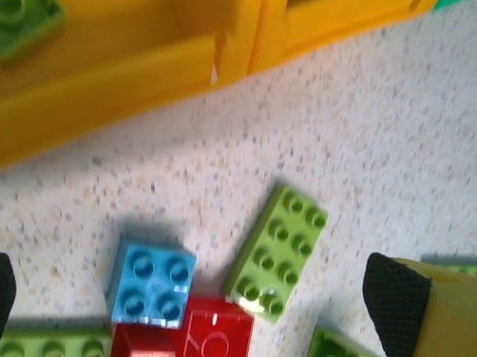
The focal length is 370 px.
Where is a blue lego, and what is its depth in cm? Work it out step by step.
Location: (151, 278)
Endpoints: (141, 323), (158, 244)
Size in pixels = √((158 − 141)² + (323 − 244)²) = 81 px
Physical size ≈ 3.3 cm
Distance = focal length × physical size / size in pixels = 370 × 3.3 / 81 = 15.1 cm
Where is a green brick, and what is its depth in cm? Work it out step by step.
Location: (261, 280)
Endpoints: (248, 238), (303, 266)
Size in pixels = √((303 − 248)² + (266 − 238)²) = 62 px
Physical size ≈ 3.3 cm
Distance = focal length × physical size / size in pixels = 370 × 3.3 / 62 = 19.7 cm
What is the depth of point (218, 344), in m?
0.162
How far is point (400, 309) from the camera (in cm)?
7.9
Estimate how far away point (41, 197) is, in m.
0.163
